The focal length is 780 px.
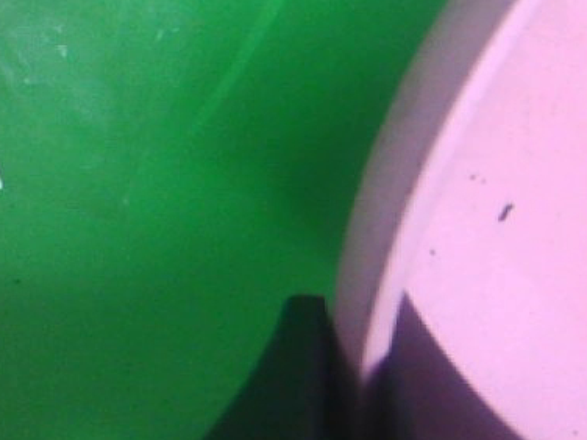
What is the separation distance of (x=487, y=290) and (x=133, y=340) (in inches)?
4.82

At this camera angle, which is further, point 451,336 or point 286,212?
point 286,212

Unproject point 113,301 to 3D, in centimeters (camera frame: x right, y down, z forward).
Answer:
(-4.8, 2.1, 21.4)

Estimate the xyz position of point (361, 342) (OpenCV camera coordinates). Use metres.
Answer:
(0.008, 0.015, 0.097)

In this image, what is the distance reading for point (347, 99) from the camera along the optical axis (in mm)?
225

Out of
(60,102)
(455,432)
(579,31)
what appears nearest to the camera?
(455,432)

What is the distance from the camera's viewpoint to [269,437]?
80 millimetres

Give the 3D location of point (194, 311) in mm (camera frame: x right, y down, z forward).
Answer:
(-28, 26, 226)

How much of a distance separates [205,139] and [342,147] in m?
0.044

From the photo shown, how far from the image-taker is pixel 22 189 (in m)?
0.193

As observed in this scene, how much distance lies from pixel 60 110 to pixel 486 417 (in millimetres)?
139

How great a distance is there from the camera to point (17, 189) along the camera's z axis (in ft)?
0.631

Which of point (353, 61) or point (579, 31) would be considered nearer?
point (579, 31)

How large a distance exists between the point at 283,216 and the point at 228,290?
0.087 feet

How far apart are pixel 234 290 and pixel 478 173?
12.5cm

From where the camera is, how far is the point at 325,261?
240 millimetres

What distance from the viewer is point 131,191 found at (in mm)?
205

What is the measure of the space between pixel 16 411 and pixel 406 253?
0.509 feet

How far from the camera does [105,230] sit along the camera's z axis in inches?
8.10

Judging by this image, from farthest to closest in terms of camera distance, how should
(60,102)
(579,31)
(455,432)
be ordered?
1. (60,102)
2. (579,31)
3. (455,432)

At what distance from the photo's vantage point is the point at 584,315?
0.139 metres

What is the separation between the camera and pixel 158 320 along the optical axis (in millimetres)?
222

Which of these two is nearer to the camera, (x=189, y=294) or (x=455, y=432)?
(x=455, y=432)
